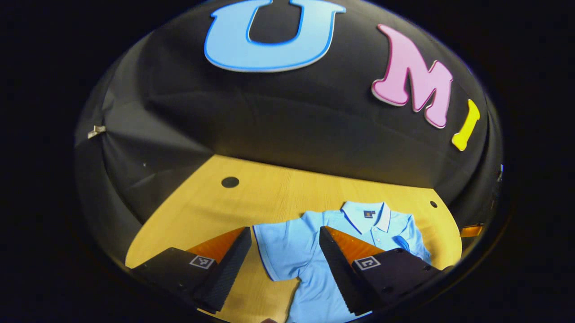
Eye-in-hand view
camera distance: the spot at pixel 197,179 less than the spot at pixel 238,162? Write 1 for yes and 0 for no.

1

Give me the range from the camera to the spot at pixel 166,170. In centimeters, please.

38.5 cm.

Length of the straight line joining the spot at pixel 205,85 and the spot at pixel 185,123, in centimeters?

16.1 cm.

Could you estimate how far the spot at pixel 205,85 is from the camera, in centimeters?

25.4 cm.

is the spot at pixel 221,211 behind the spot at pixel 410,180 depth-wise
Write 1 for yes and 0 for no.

0

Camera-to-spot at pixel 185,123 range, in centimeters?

33.7 cm.

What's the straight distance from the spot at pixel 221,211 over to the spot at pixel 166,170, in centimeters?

31.8 cm.

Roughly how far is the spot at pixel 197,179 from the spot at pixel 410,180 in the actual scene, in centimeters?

79.8 cm.

